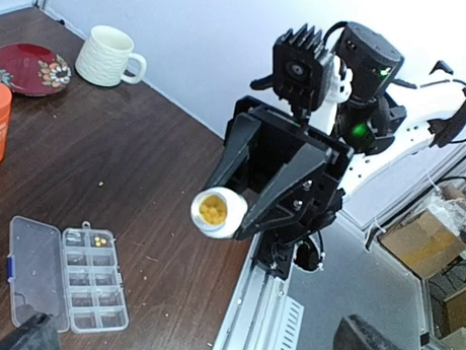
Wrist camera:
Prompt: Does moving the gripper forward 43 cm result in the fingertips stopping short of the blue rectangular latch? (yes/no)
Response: no

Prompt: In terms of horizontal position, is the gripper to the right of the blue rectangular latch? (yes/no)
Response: yes

